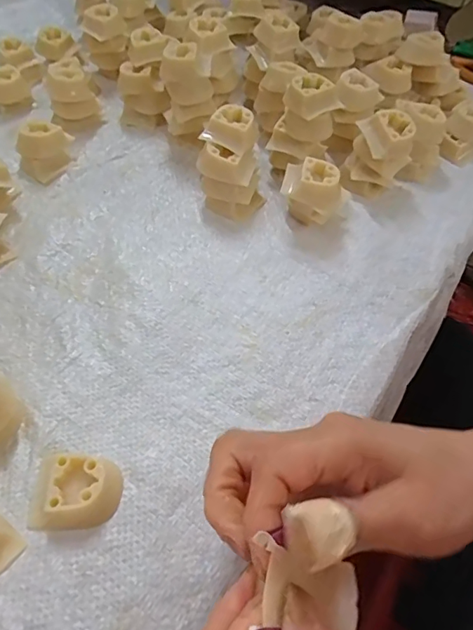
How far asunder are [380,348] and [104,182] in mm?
275

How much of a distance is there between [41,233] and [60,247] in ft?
0.07

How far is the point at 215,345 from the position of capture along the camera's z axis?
33.2 centimetres

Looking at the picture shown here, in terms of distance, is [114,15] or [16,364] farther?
[114,15]

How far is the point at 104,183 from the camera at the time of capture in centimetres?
43.0

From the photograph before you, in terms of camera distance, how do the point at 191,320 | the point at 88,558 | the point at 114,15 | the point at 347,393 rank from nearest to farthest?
1. the point at 88,558
2. the point at 347,393
3. the point at 191,320
4. the point at 114,15

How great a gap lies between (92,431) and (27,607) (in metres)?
0.09

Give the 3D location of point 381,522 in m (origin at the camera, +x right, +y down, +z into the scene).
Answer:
(0.053, 0.076, 0.178)

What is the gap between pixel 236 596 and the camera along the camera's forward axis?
18.3 cm

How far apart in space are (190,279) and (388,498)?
8.86 inches

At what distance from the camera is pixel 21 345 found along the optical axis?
12.77 inches

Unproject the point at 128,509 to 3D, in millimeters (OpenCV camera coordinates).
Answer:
(-58, 105, 263)

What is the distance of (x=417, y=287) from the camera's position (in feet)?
1.21

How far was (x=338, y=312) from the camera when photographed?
35.1 centimetres

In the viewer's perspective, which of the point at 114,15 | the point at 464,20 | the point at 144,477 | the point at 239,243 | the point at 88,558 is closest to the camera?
the point at 88,558

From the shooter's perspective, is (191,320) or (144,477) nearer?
(144,477)

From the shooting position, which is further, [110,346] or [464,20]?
[464,20]

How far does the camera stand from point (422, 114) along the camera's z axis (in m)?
0.42

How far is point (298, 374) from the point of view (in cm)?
31.7

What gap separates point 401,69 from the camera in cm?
47.6

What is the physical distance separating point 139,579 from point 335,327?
198 millimetres

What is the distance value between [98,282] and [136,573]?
0.20m

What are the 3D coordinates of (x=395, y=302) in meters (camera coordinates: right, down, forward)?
(0.116, -0.009, 0.357)
